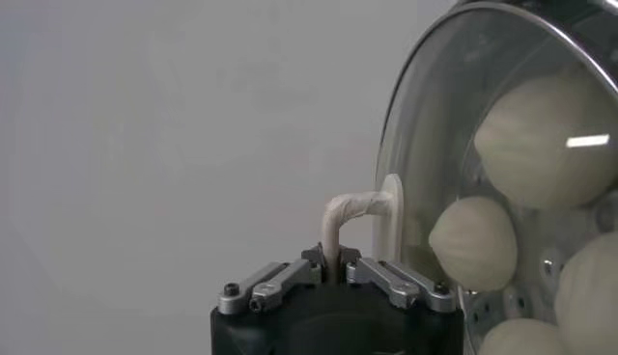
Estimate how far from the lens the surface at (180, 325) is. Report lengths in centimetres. 52.0 centimetres
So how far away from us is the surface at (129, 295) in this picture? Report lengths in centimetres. 51.6 centimetres
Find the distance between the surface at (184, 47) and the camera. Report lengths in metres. 0.484 metres
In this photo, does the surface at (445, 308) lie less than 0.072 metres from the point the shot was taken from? No
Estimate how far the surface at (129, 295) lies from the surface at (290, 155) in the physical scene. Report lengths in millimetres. 349 millimetres
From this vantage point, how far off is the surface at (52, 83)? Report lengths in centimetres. 48.7 centimetres
